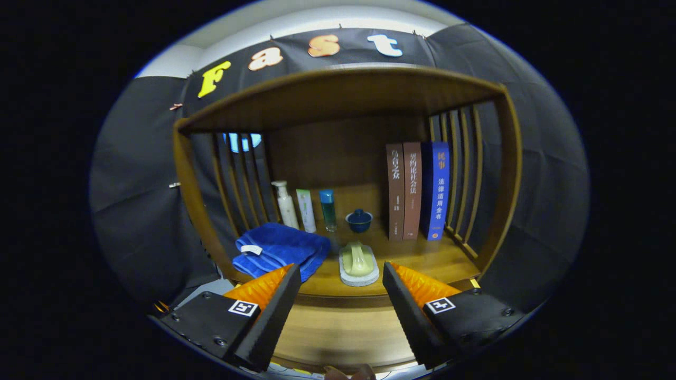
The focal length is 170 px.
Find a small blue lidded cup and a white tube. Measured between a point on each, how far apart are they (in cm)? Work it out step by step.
Small blue lidded cup: pixel (359, 219), depth: about 45.5 cm
White tube: pixel (306, 210), depth: about 48.8 cm
Gap in the image plane: about 15.2 cm
Depth gap = 48.8 - 45.5 = 3.3 cm
Distance = sqrt(gap in the image plane^2 + depth gap^2) = sqrt(15.2^2 + 3.3^2) = 15.6 cm
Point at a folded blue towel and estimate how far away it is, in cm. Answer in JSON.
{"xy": [280, 250], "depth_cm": 31.7}
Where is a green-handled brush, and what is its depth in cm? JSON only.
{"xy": [358, 262], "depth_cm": 28.8}
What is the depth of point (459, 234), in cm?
34.2
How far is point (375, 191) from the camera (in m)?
0.542
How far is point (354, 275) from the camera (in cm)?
27.8
